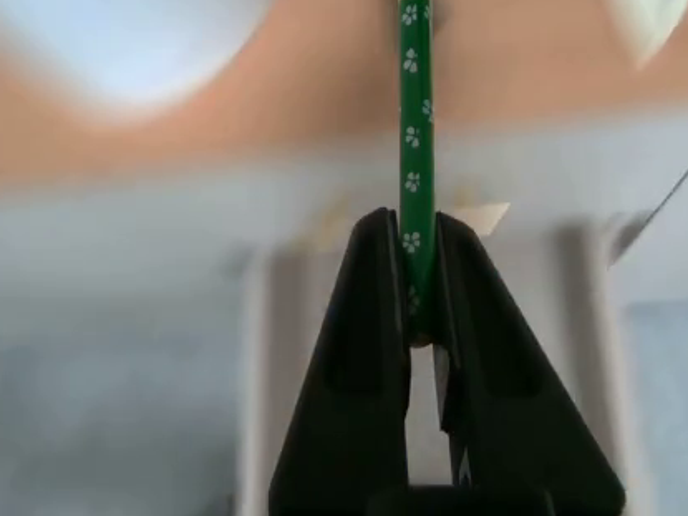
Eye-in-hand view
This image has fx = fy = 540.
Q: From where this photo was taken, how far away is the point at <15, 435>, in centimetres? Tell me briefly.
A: The point at <15, 435> sits about 120.1 centimeters away.
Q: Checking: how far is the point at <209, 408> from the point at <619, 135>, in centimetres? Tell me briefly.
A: Looks like 95.8 centimeters.
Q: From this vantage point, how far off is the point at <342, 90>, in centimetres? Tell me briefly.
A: I'd estimate 29.5 centimeters.
